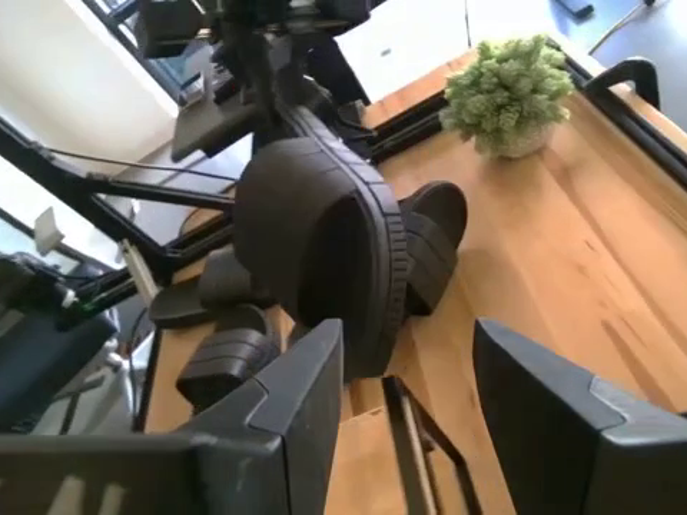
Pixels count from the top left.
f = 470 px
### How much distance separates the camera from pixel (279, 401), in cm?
The depth is 6.7 cm.

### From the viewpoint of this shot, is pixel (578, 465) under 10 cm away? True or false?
true

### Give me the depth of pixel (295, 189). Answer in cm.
28.2 cm, roughly.

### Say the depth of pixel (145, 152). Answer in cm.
Approximately 371.3 cm.

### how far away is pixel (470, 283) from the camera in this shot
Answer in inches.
About 20.6 in from the camera.

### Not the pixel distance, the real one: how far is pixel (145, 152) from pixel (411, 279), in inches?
I get 146.8 in.

